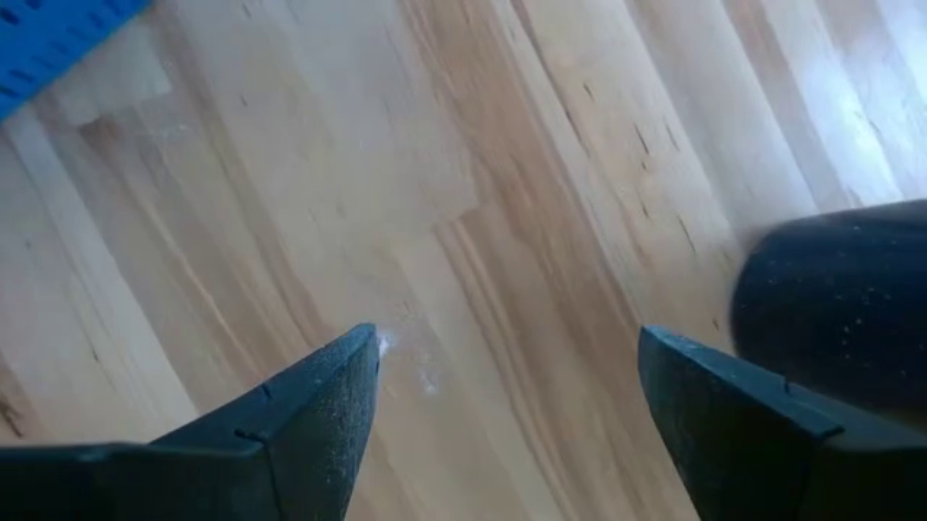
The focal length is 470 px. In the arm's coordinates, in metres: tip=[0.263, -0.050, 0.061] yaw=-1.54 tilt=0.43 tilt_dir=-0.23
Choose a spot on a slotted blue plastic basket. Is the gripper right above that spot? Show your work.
Slotted blue plastic basket: pixel (52, 29)
Where the gripper would land: (477, 321)
Offset right in the image ≈ -0.137 m
Offset up in the image ≈ 0.093 m
Image right, in the arm's axes = (cos(yaw), sin(yaw)) = (cos(-1.54), sin(-1.54)) = (0.031, -1.000)
Image up, in the arm's axes = (-sin(yaw), cos(yaw)) = (1.000, 0.031)
Move = offset right × image right + offset up × image up = -0.137 × (0.031, -1.000) + 0.093 × (1.000, 0.031) = (0.089, 0.140) m
Goal = tip + move = (0.263, -0.050) + (0.089, 0.140) = (0.352, 0.090) m
Distance to move = √(0.089² + 0.140²) = 0.166 m
Lined up (within 0.02 m)? 0.166 ≥ 0.02, so no
